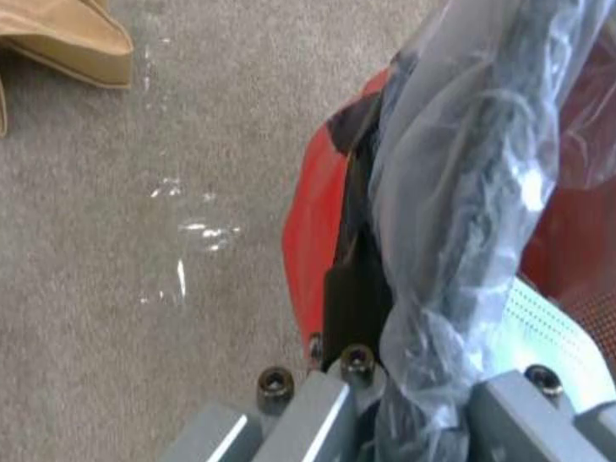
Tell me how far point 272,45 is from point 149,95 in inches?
5.09

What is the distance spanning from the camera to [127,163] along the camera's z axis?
0.38 metres

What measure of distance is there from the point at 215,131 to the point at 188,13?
94 mm

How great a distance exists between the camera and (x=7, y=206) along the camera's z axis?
0.35 meters

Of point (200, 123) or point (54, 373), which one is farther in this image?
point (200, 123)

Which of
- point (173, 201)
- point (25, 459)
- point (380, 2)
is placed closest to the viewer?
point (25, 459)

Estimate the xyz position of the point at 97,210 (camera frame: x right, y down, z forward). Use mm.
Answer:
(-177, -12, 363)

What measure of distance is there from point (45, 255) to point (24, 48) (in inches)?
4.69

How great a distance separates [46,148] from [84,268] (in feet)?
0.27

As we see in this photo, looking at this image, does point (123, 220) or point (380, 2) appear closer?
point (123, 220)

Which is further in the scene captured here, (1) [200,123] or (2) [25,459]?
(1) [200,123]

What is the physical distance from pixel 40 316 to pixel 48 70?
158mm

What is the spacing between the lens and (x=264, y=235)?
1.316 ft

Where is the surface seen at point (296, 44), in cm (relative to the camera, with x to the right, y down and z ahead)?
(-1.2, -14.9, 45.0)

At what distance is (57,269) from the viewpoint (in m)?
0.34

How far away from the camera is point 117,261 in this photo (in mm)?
358

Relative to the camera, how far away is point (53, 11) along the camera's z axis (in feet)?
1.06

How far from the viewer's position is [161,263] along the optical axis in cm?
36.7

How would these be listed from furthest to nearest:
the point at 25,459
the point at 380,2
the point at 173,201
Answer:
the point at 380,2 > the point at 173,201 > the point at 25,459

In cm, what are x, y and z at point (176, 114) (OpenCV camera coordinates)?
(-12.2, -8.1, 40.0)

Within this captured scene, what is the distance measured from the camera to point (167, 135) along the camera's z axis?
0.39 meters

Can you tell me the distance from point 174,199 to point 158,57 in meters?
0.11

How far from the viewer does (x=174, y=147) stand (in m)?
0.39
